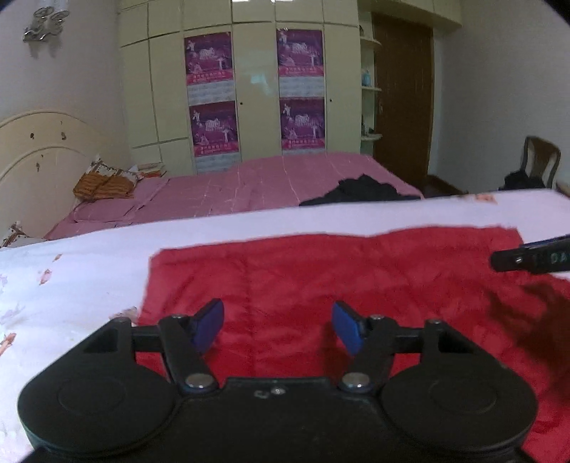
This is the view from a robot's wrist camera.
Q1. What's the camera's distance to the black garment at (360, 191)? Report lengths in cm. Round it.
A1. About 96 cm.

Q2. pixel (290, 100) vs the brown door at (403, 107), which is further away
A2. Probably the brown door at (403, 107).

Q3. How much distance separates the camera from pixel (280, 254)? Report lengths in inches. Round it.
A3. The depth is 10 in.

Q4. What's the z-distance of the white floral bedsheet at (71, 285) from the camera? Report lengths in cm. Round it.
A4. It's roughly 27 cm from the lens.

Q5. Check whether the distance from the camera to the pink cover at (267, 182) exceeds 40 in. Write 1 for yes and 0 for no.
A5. 1

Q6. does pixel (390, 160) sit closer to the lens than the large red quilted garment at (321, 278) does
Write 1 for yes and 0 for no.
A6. 0

